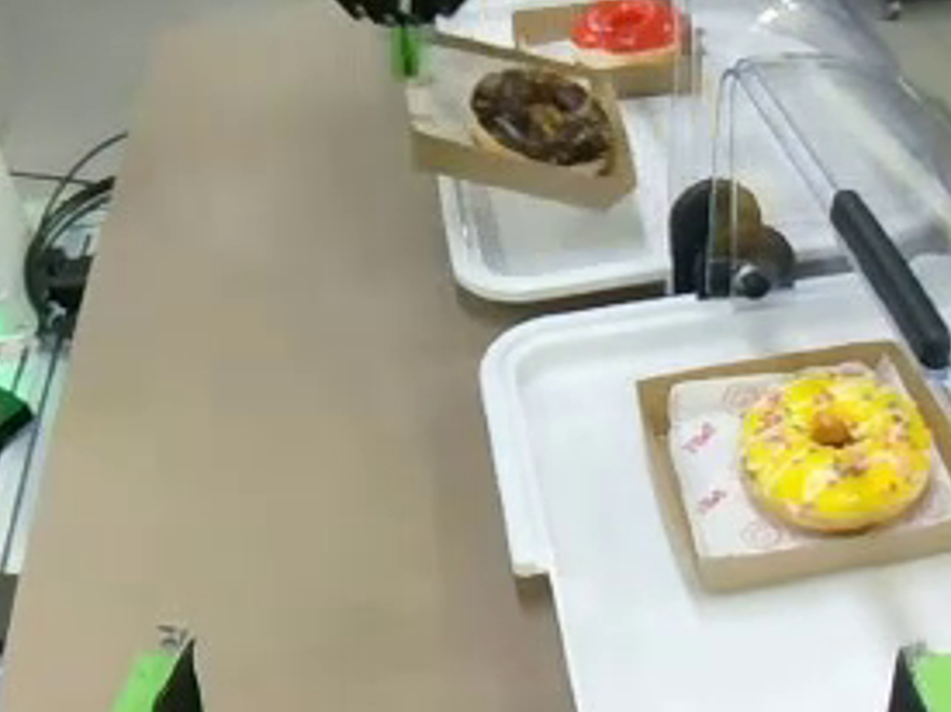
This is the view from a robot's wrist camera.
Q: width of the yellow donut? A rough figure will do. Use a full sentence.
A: Side to side, the width of the yellow donut is about 0.09 m.
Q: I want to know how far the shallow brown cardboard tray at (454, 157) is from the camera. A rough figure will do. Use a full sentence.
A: The z-distance from the camera to the shallow brown cardboard tray at (454, 157) is 0.76 m.
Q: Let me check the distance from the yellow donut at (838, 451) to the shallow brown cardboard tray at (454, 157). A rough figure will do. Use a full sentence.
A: The shallow brown cardboard tray at (454, 157) lies at a distance from the yellow donut at (838, 451) of about 0.30 m.
